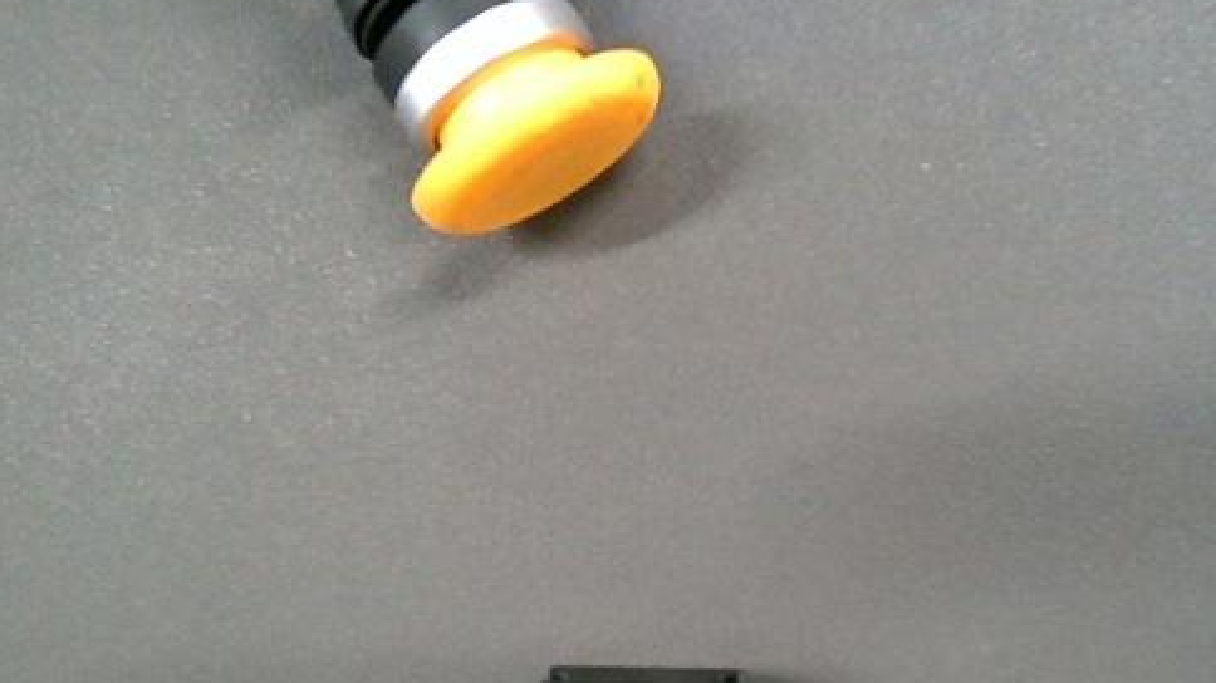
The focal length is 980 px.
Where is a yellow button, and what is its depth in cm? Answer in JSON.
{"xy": [548, 119], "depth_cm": 12.6}
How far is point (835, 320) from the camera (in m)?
0.158
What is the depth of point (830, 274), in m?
0.157
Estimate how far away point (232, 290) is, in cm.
16.1
